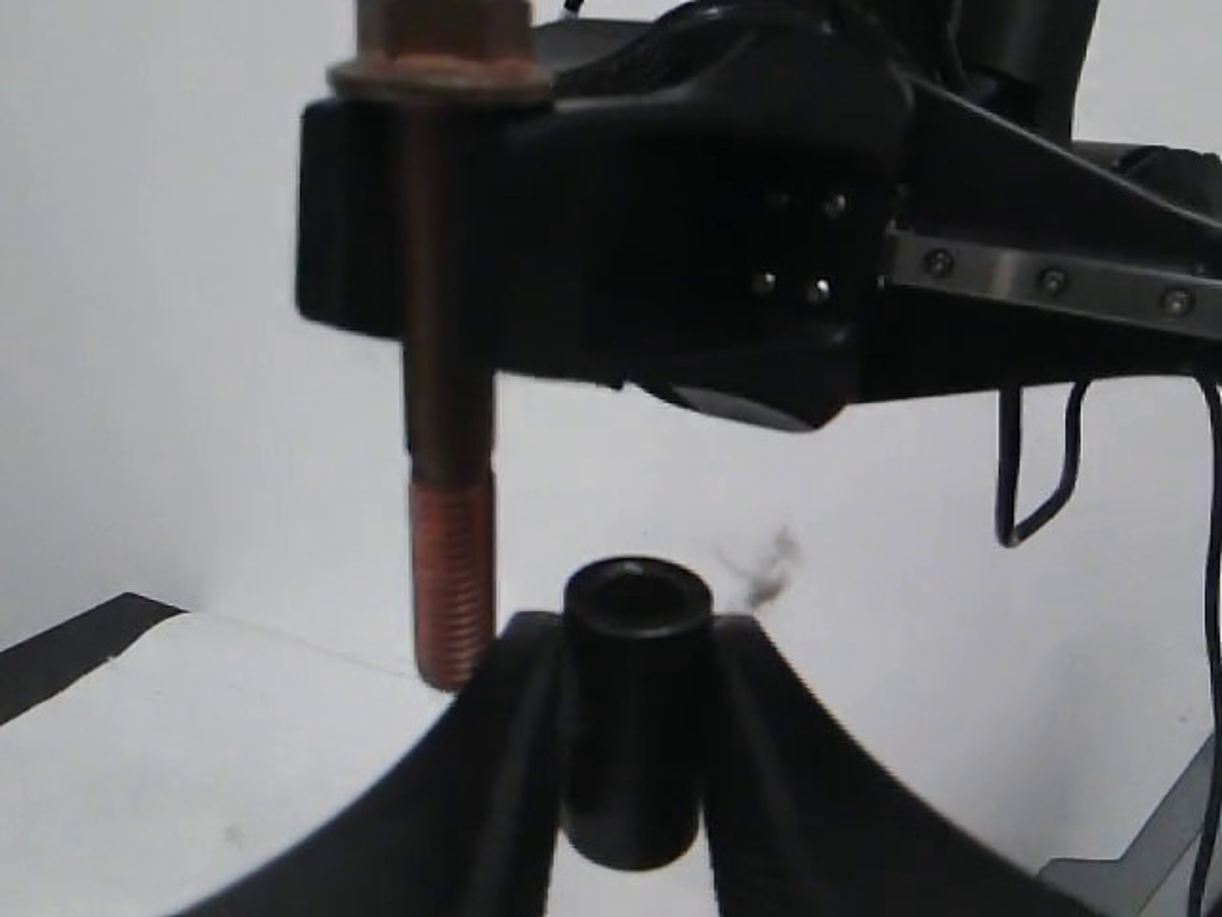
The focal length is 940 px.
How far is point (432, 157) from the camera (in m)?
0.083
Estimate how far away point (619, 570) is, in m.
0.108
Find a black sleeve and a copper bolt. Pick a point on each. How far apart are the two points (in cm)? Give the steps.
Black sleeve: at (636, 736), depth ≈ 10.1 cm
Copper bolt: at (449, 421), depth ≈ 9.2 cm
Gap in the image plane ≈ 3.8 cm
Depth gap = 10.1 - 9.2 = 0.9 cm
Distance = √(gap in the image plane² + depth gap²) = √(3.8² + 0.9²) = 3.9 cm
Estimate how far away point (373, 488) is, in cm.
77.5
